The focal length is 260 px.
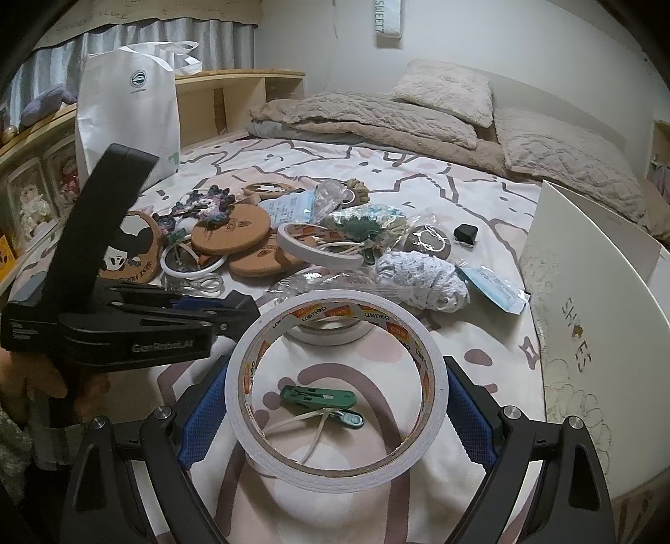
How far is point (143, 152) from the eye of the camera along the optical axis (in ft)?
0.261

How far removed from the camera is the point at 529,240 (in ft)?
0.792

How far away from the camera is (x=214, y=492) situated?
0.097m

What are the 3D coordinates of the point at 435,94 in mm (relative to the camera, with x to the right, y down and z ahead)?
(347, -688, 678)

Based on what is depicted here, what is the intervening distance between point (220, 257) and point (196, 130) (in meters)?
1.004

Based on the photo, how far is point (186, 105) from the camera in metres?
0.722

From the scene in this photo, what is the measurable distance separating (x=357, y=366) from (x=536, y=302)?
0.187 m

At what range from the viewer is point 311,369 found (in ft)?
0.555

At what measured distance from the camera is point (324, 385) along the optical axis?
0.159 meters

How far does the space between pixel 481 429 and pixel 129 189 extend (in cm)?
16.3

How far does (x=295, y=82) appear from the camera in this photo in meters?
1.026

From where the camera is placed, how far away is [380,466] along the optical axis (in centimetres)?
7.1

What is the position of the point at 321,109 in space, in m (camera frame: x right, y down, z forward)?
(-0.055, -0.602, 0.722)

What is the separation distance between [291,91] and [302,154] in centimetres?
81.3

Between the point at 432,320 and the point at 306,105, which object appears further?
the point at 306,105

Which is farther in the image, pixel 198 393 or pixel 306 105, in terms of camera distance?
pixel 306 105

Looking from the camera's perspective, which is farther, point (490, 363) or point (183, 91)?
point (183, 91)
